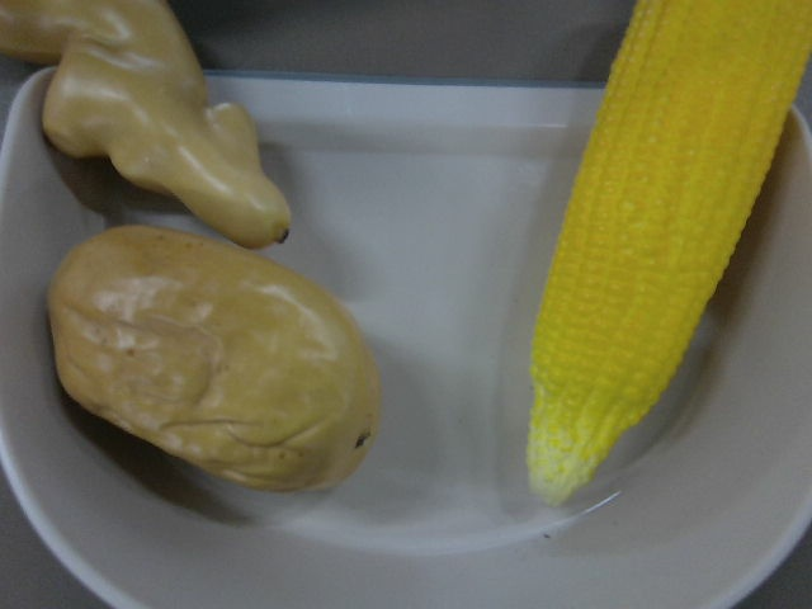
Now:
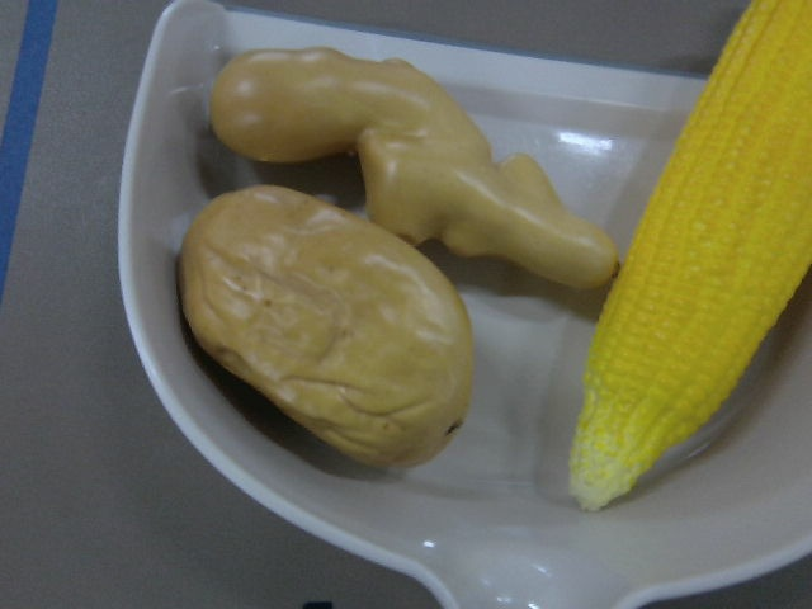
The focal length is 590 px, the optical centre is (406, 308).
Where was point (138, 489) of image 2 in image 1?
hidden
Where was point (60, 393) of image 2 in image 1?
out of view
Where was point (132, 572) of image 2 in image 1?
out of view
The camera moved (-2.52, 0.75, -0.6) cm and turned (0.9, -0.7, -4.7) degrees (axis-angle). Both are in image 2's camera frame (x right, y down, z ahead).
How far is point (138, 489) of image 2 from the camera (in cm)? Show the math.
In image 1: hidden, so can't triangulate
Depth ≈ 18.4 cm
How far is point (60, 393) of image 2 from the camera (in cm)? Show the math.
In image 1: out of view, so can't triangulate
Depth ≈ 18.7 cm
